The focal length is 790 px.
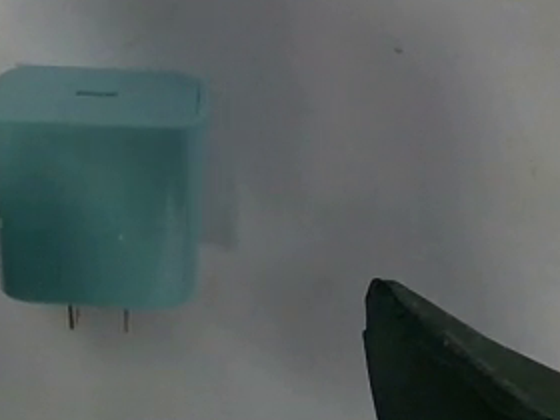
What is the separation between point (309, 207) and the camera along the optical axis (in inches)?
7.03

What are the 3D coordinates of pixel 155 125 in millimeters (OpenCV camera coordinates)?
(-22, -15, 138)

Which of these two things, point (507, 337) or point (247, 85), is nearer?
point (247, 85)

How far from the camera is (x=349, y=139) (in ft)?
0.560

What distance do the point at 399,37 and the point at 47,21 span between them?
0.071 metres

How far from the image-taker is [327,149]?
172 millimetres

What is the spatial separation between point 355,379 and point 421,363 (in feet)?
0.293

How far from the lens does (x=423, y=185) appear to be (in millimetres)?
178

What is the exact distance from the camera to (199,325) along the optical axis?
19.4cm

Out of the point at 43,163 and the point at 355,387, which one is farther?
the point at 355,387

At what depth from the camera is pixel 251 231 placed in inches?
7.11

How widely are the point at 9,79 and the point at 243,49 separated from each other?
0.047 meters

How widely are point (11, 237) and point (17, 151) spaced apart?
1.9 cm

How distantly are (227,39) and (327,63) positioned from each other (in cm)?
2.1

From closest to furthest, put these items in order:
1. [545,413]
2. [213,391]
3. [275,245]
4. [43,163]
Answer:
[545,413]
[43,163]
[275,245]
[213,391]

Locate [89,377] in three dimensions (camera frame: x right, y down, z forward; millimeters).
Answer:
(-50, 43, 200)

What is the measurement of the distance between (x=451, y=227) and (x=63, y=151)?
0.298 feet

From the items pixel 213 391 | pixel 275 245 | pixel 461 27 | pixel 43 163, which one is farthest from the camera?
pixel 213 391

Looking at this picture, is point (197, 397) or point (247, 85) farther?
point (197, 397)

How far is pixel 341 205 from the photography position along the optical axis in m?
0.179

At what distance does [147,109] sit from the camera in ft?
0.467

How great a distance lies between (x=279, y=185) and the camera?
0.574 ft

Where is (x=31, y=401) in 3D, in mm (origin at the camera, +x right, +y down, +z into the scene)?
(-66, 51, 203)
